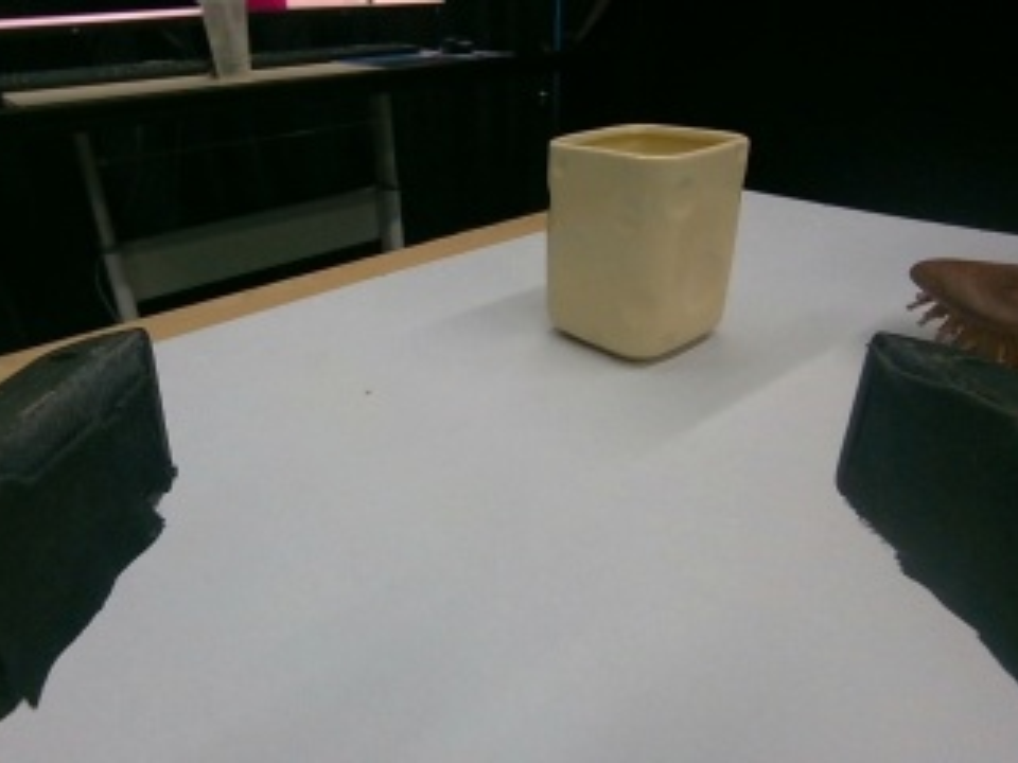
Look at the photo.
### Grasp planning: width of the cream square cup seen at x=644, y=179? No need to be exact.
About 10 centimeters across.

